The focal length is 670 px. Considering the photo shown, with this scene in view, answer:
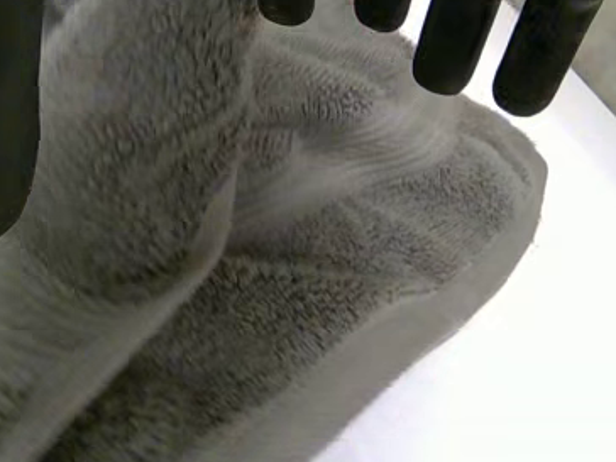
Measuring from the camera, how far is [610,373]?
0.31 metres

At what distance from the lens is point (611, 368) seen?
1.040 feet

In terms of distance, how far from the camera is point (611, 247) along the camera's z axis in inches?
16.30

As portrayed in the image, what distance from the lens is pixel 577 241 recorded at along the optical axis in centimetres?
38.8
